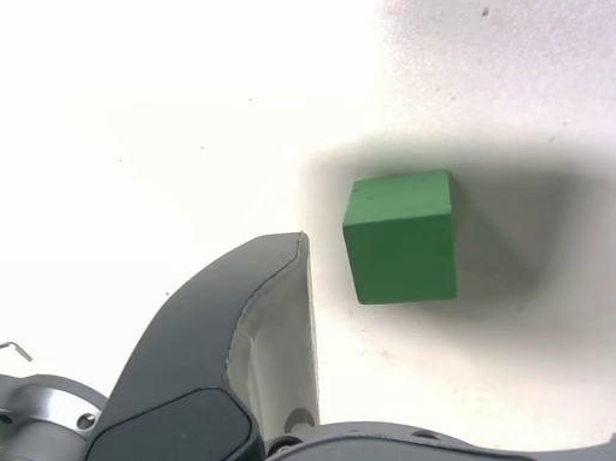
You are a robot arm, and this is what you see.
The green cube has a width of 4 centimetres.
